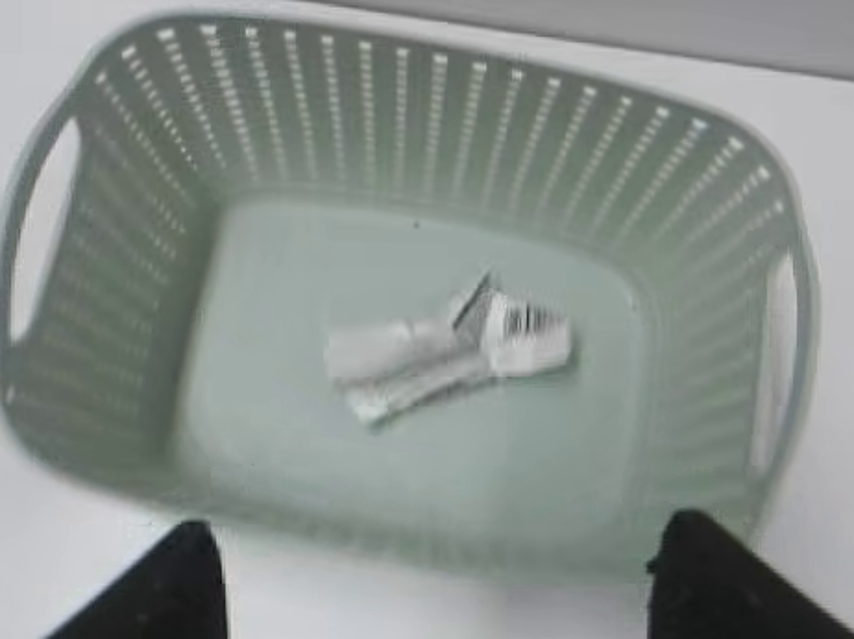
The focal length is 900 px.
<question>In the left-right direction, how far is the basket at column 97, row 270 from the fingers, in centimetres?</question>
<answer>9.8 cm left</answer>
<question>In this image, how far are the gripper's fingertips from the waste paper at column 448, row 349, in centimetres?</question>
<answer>approximately 19.7 cm</answer>
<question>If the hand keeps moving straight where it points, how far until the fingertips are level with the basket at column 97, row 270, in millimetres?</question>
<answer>approximately 162 mm</answer>
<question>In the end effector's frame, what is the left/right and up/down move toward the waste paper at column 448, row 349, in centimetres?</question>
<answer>0.6 cm right, 4.0 cm down</answer>
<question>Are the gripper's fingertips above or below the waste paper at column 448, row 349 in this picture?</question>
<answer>below</answer>
